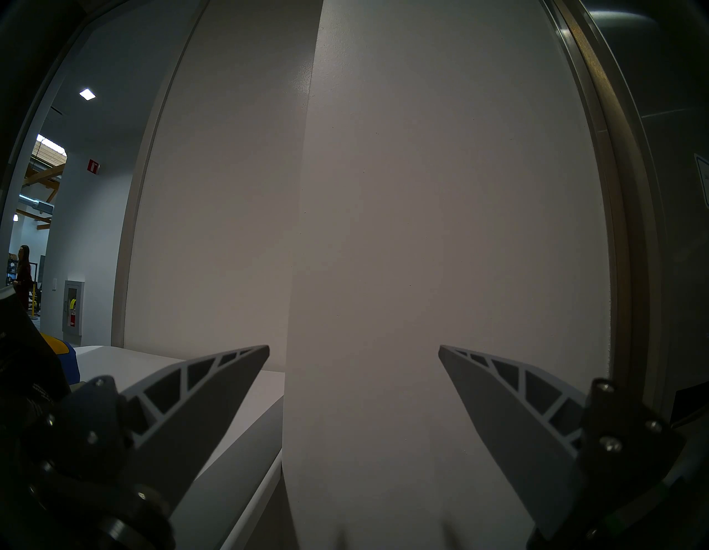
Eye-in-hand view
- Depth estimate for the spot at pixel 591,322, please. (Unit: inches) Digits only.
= 8.1
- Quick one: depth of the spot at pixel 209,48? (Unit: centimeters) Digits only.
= 56.4
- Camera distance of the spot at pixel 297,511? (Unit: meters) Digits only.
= 0.196
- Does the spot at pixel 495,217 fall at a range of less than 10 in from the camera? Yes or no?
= yes
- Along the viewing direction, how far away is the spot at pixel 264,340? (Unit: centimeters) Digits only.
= 48.7
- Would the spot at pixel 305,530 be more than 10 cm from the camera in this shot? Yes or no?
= yes
